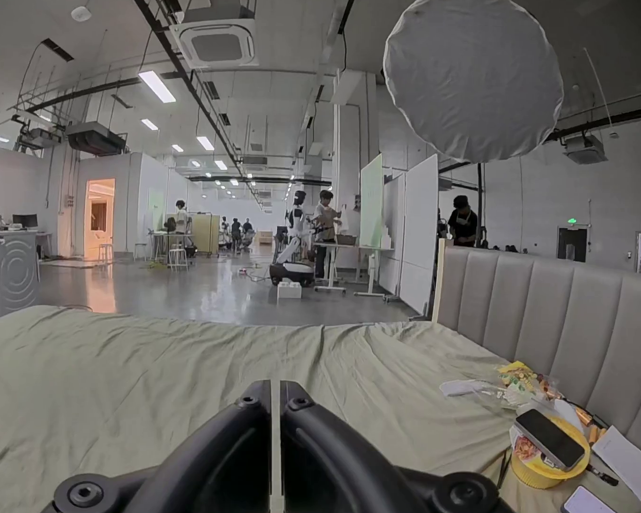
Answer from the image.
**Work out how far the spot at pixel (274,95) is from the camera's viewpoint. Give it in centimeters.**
~630 cm

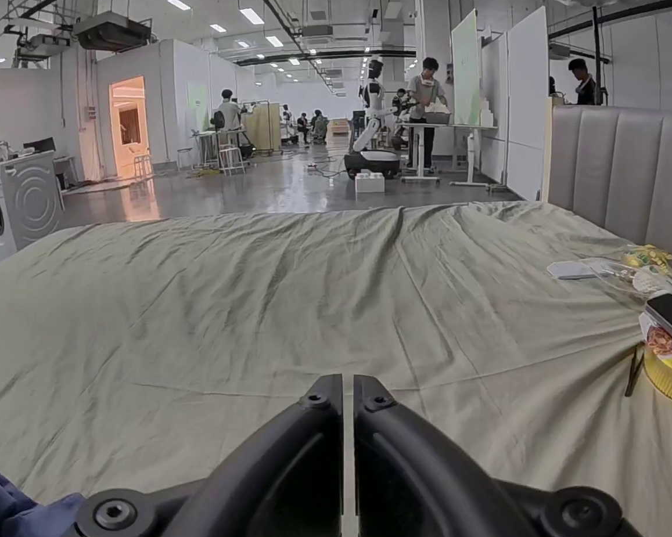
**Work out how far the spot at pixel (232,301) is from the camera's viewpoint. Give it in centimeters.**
~54 cm

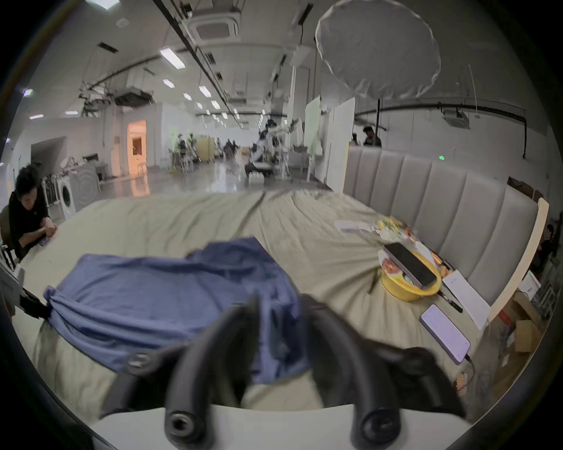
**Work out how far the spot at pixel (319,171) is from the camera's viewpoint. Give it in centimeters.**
~386 cm

